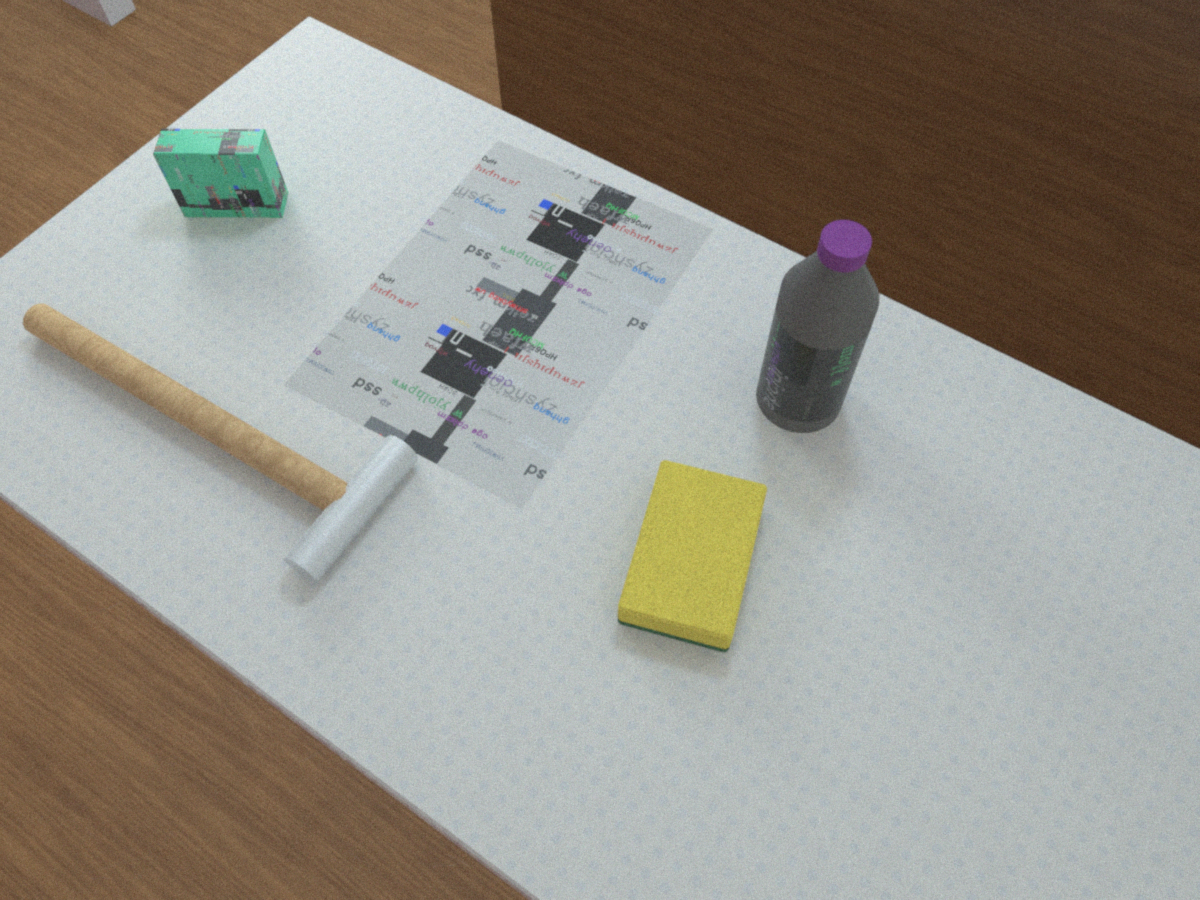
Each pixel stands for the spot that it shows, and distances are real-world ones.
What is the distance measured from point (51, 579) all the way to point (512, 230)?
3.421 feet

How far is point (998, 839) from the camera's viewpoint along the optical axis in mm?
595

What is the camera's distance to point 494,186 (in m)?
0.862

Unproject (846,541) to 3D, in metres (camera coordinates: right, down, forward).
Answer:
(0.168, 0.062, 0.693)

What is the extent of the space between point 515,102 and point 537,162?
51.4cm

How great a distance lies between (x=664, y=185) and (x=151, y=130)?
1191 mm

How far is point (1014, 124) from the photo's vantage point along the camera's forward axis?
0.942m

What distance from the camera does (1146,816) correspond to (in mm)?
602

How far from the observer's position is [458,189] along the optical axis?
0.860m

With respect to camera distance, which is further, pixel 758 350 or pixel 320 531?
pixel 758 350

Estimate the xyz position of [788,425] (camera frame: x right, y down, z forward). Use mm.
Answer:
(136, -18, 732)

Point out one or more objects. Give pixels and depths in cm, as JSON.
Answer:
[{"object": "hammer", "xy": [243, 442], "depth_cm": 70.6}]

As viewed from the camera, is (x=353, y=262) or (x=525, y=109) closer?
(x=353, y=262)

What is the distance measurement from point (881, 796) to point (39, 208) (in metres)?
1.843

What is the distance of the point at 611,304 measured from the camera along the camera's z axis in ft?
2.616

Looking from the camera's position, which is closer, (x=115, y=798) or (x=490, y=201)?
(x=490, y=201)

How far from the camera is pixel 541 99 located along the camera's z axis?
51.44 inches

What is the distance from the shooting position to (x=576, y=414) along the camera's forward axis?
2.446ft
